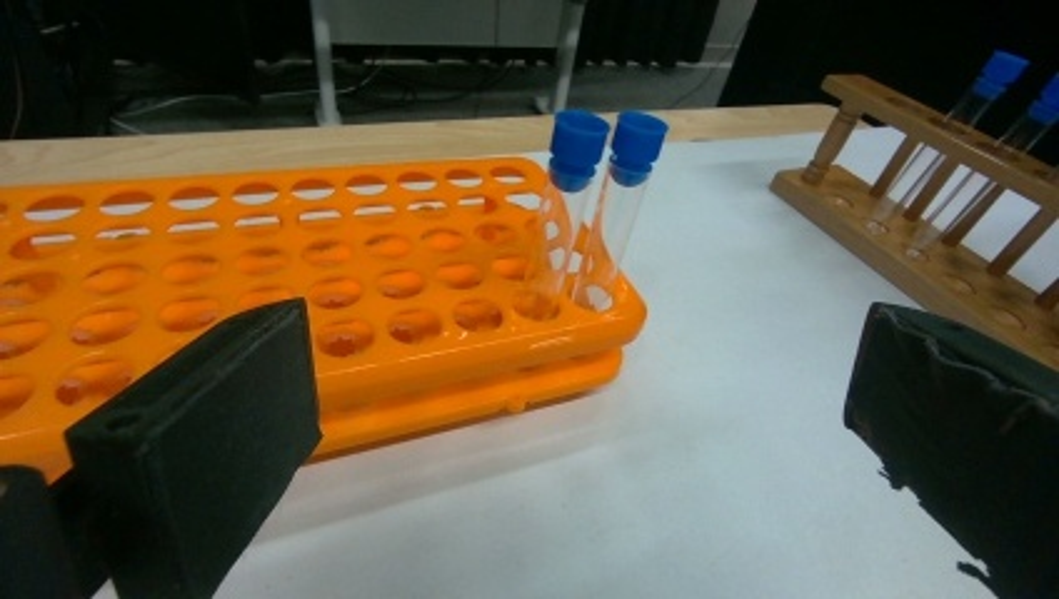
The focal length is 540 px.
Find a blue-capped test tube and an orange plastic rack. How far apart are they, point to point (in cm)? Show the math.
Blue-capped test tube: at (640, 131), depth ≈ 16.3 cm
Orange plastic rack: at (403, 243), depth ≈ 21.7 cm
Offset in the image plane ≈ 8.8 cm
Depth offset = 21.7 − 16.3 = 5.4 cm
Distance = √(offset in the image plane² + depth offset²) = √(8.8² + 5.4²) = 10.3 cm
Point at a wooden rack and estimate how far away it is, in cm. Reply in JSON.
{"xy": [960, 285], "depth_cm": 31.7}
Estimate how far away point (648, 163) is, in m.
0.170
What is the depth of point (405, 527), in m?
0.180
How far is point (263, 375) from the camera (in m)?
0.074
